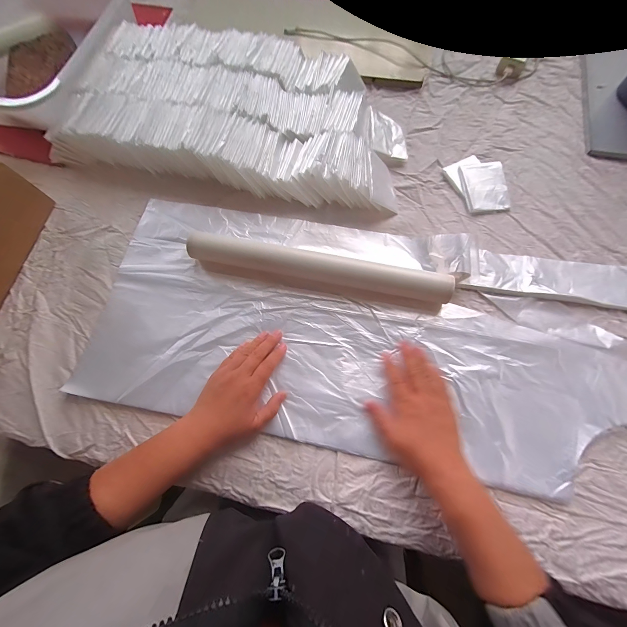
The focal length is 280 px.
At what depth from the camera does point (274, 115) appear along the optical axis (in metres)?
0.439

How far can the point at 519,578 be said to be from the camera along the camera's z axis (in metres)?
0.238

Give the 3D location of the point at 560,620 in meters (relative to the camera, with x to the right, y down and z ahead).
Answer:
(0.197, 0.245, 0.223)

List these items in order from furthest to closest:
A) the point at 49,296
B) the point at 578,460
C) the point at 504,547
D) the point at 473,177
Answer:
the point at 473,177, the point at 49,296, the point at 578,460, the point at 504,547

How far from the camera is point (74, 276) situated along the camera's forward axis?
0.415m

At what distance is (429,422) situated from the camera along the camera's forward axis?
30.9 centimetres

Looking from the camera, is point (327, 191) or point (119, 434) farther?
point (327, 191)

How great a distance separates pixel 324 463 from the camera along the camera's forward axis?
1.096 feet

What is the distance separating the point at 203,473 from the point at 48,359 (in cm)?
26.3

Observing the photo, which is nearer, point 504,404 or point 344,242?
point 504,404

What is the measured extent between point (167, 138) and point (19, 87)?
12.81 inches

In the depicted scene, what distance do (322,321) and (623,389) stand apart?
14.90 inches

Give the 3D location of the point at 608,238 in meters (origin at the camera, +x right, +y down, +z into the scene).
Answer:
(0.437, -0.110, 0.412)

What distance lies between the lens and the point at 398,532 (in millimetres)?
313

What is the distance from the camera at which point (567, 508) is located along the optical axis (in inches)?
12.16

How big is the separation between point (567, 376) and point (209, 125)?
60.3 centimetres

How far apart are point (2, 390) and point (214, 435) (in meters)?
0.312

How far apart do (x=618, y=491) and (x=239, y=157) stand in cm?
63.0

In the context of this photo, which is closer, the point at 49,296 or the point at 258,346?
the point at 258,346

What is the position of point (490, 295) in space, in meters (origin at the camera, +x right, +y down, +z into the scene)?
(0.249, -0.025, 0.393)

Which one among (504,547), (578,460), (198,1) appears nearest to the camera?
(504,547)

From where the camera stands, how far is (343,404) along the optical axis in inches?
13.81

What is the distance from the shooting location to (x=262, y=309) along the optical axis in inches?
15.35
